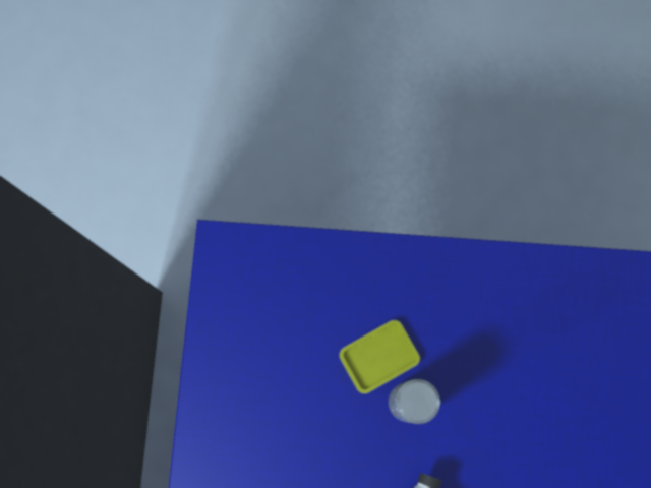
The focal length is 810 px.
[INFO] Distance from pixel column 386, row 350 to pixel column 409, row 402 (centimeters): 14.9
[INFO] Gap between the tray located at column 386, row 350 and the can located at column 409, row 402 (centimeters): 1.1
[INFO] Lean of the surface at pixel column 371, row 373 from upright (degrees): 90
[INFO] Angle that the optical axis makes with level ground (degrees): 79
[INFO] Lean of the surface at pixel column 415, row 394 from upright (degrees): 90
